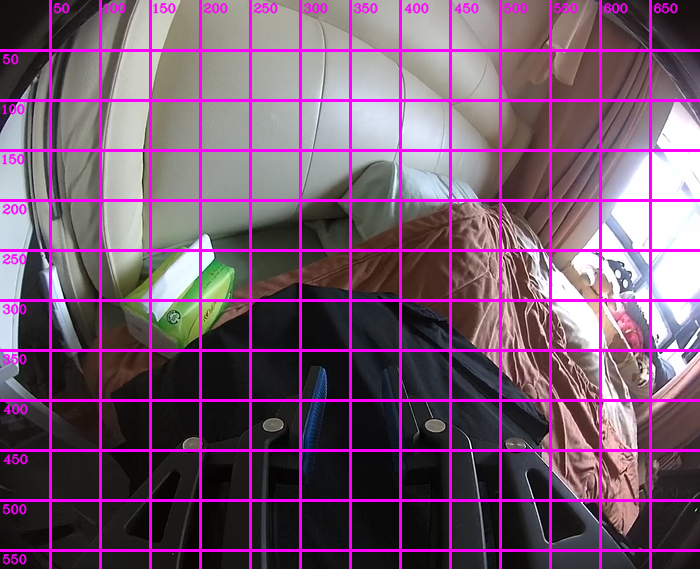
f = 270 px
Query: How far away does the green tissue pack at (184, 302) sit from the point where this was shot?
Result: 9.6 inches.
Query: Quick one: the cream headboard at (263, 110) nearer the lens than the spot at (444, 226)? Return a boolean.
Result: True
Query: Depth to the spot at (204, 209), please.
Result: 12.8 inches.
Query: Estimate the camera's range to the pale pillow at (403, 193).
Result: 20.1 inches.
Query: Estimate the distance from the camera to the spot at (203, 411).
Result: 5.5 inches.
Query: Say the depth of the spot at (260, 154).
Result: 13.1 inches.
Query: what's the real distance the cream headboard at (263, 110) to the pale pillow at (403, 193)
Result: 12.7 inches.
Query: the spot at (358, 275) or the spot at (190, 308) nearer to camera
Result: The spot at (190, 308).
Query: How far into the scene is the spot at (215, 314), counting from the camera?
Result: 11.9 inches.
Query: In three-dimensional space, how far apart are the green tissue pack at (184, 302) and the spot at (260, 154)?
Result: 9.3 inches.
